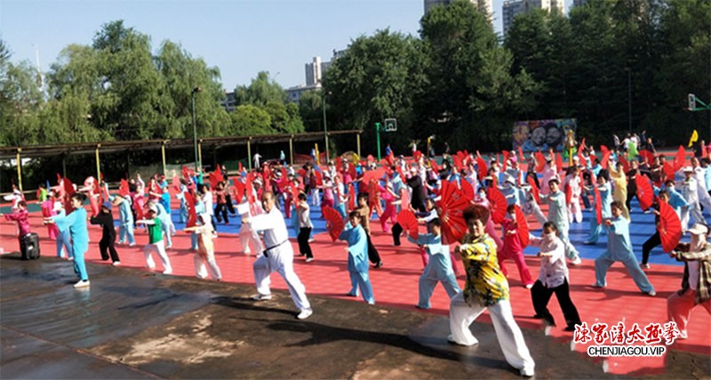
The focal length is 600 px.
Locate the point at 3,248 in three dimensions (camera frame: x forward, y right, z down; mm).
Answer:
(16406, -9632, 1603)

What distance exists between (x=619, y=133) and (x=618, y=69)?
4890mm

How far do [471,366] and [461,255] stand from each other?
1142mm

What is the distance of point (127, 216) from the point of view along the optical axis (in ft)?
50.3

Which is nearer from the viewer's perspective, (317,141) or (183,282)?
(183,282)

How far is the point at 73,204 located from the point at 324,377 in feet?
21.9

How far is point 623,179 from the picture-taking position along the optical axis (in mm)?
12758

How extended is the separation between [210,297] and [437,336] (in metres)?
3.94

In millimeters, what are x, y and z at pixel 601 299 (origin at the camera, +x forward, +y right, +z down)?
(8375, 3429, 1525)

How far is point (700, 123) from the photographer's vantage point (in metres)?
40.5

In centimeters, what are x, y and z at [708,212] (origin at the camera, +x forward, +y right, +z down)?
(1453, 855, 54)

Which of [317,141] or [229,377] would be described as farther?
[317,141]

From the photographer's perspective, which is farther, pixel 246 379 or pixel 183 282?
pixel 183 282

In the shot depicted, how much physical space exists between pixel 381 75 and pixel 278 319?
4508 cm

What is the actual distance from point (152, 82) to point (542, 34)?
103 feet

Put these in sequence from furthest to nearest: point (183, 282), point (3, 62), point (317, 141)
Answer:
1. point (317, 141)
2. point (3, 62)
3. point (183, 282)

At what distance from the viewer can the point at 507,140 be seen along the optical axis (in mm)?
47781

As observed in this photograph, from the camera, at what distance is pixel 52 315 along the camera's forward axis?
8.88 m

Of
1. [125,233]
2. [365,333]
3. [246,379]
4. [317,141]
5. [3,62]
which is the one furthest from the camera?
[317,141]

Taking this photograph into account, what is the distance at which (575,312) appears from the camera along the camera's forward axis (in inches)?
273

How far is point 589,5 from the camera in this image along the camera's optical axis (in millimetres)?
50406

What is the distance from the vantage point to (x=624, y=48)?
45.3m

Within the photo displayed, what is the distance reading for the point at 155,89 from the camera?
37.8 metres
